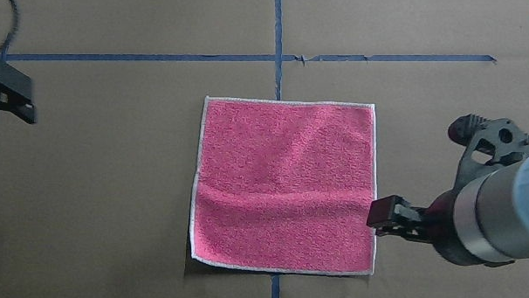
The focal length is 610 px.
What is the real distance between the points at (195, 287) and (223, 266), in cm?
4.4
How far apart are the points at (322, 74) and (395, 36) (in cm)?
12.5
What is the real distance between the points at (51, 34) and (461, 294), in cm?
68.2
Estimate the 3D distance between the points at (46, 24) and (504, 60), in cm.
68.1
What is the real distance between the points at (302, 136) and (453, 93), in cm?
23.1
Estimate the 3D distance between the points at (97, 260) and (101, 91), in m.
0.242
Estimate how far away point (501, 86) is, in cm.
88.7
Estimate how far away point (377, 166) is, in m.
0.838
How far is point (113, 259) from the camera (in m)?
0.793
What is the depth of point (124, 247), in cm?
79.7
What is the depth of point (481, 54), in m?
0.901
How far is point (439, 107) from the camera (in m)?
0.870
